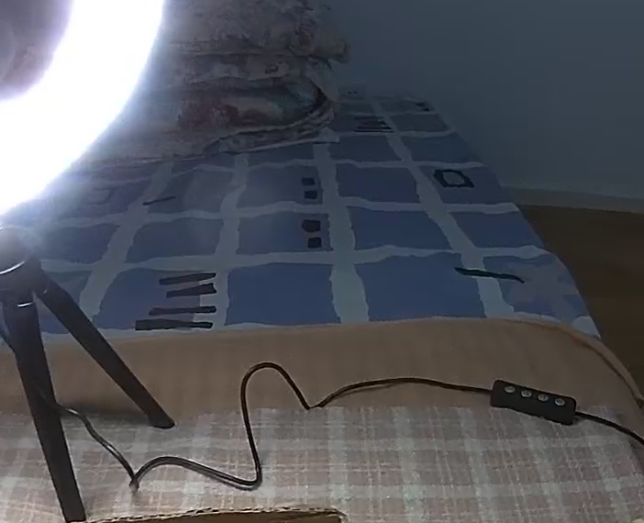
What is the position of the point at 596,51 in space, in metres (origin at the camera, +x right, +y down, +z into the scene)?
(0.805, -0.639, 1.431)

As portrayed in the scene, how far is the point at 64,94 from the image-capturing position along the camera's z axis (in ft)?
0.792

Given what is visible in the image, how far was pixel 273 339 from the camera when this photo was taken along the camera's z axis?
1.622ft

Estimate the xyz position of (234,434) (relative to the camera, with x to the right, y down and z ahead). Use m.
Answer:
(-0.063, 0.125, 0.393)

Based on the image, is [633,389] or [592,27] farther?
[592,27]

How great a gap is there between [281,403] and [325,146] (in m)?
0.718

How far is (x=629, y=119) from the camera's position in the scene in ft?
4.992

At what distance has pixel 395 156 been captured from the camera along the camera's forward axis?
1018 mm

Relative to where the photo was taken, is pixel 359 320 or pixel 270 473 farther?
pixel 359 320

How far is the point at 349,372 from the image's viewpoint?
1.489 ft

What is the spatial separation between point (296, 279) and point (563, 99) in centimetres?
126.1

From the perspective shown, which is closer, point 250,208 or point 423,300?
point 423,300

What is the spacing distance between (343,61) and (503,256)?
52.0 centimetres

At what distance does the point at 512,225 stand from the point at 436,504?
1.651 feet

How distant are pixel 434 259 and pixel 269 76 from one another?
50.7cm

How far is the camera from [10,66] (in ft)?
0.763

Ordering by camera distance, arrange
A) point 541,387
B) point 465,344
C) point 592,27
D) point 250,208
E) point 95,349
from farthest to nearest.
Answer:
point 592,27
point 250,208
point 465,344
point 541,387
point 95,349

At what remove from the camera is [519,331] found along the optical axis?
50.5 cm

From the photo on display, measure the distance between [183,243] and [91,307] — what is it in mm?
172

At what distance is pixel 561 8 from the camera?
4.514ft

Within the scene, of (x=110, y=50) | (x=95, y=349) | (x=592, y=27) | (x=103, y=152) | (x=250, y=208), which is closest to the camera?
(x=110, y=50)

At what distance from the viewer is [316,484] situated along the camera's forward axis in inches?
13.80

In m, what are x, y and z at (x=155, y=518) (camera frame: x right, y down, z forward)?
(-0.081, 0.126, 0.250)
